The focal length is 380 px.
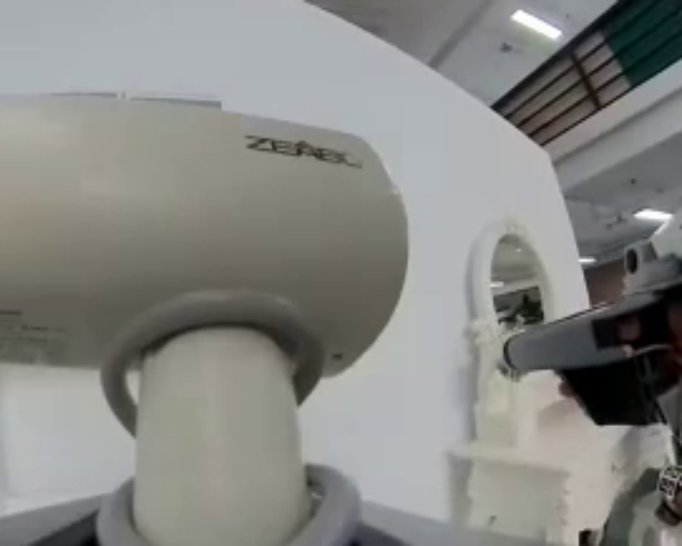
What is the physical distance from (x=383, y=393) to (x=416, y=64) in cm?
157.7

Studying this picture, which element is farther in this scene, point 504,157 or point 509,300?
point 504,157

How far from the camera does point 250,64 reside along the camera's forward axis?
1.40 metres

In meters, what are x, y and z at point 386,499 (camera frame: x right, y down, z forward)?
(0.193, 0.759, 1.211)

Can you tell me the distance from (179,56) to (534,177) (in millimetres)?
1833

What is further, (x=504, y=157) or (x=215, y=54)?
(x=504, y=157)

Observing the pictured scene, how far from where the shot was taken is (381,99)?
5.480ft

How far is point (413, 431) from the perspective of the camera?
1322 millimetres

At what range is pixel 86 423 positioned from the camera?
832 mm

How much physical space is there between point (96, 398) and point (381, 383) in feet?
3.01

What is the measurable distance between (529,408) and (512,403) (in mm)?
67

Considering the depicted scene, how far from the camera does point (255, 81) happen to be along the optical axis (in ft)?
4.55

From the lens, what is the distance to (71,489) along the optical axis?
0.76 m

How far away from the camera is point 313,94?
1497 millimetres

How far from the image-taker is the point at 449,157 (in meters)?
1.77

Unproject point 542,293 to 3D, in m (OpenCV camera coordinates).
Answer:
(0.940, 0.078, 1.802)

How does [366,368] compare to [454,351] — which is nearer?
[366,368]

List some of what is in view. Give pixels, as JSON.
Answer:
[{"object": "hair dryer", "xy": [139, 237]}]
